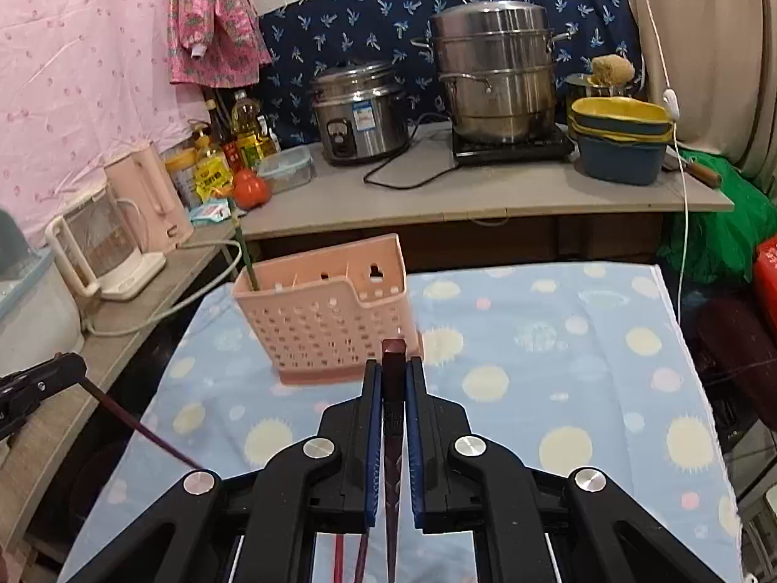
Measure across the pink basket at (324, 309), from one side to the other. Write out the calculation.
Physical size ≈ 15.8 cm
Edge pixels: (312, 251), (340, 381)
Apparent size = √((340 - 312)² + (381 - 251)²) = 133 px
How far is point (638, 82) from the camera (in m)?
0.836
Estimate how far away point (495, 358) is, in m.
0.434
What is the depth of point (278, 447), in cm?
38.9
